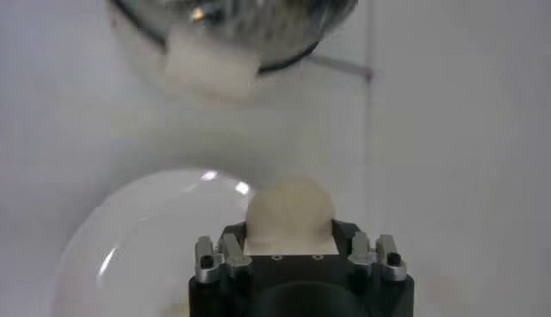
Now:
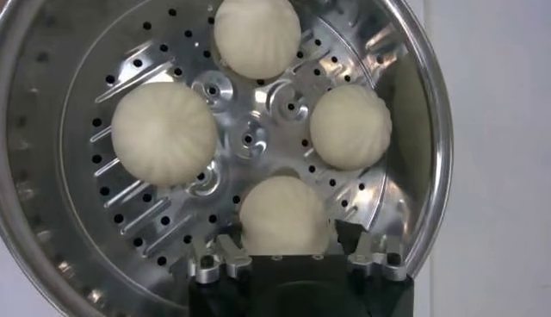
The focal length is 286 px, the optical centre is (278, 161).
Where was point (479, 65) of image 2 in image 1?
[398, 0]
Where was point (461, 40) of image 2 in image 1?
out of view
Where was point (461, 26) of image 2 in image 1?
out of view
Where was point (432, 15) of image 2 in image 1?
out of view
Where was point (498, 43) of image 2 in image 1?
out of view
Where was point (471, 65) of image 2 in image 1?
out of view
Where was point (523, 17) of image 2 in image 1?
out of view
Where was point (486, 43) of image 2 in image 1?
out of view
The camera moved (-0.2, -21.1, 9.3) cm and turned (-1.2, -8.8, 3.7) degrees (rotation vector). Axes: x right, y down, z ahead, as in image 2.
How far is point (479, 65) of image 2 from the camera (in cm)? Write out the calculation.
In image 1: (398, 0)
Lens distortion: small
With the camera's turn undone = (398, 0) rotated by (1.2, 8.8, -3.7) degrees = (443, -31)
Disparity in y = -31 - 65 = -96 px
Pixels from centre = -31 - 161 = -192 px
Depth = (focal length * move down - pixels from centre * move ahead) / disparity = (286 * (-21.1) - (-192) * 9.3) / (-96) = (-6034.6 - (-1785.6)) / (-96) = -4249 / (-96) = 44.3 cm
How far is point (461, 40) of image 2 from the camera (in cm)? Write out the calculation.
In image 1: out of view, so can't triangulate
Depth by eye: about 43.2 cm
